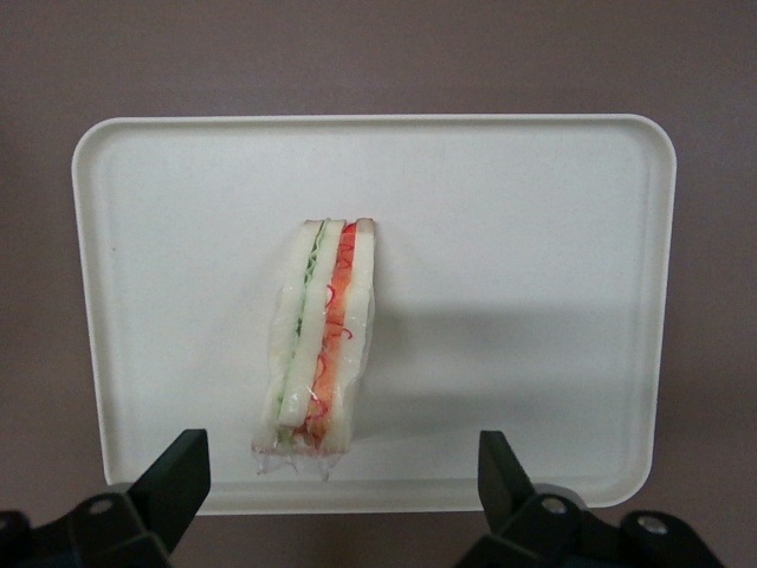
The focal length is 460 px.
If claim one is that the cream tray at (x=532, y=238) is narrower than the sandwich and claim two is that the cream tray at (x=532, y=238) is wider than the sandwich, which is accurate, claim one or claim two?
claim two

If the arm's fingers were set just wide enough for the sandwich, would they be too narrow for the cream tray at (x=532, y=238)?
yes

